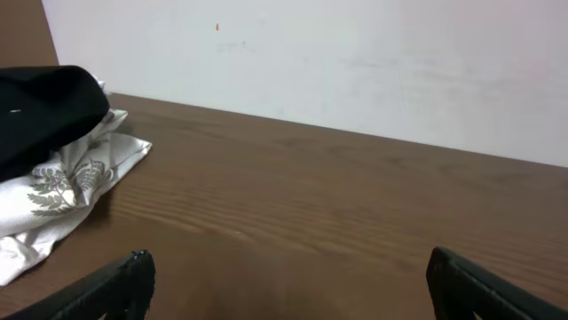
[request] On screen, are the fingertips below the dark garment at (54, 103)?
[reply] Yes.
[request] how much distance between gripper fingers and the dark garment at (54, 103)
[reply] Close to 30.7 centimeters.
